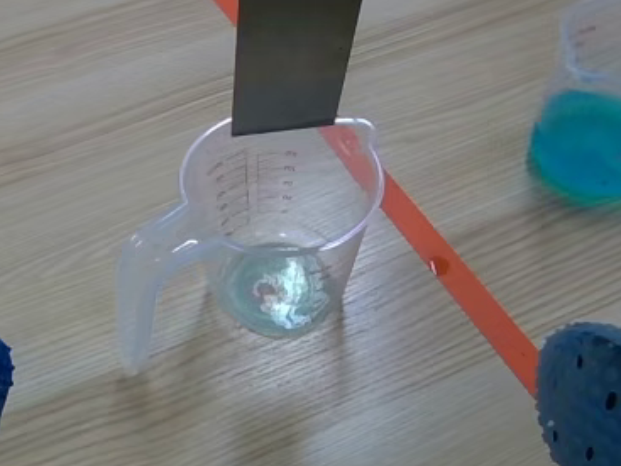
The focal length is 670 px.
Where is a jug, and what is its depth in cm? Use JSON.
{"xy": [274, 209], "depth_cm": 37.6}
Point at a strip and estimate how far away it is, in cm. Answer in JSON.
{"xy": [511, 344], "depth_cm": 35.0}
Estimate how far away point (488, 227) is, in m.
0.395
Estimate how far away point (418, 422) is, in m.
0.330
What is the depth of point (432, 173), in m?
0.421
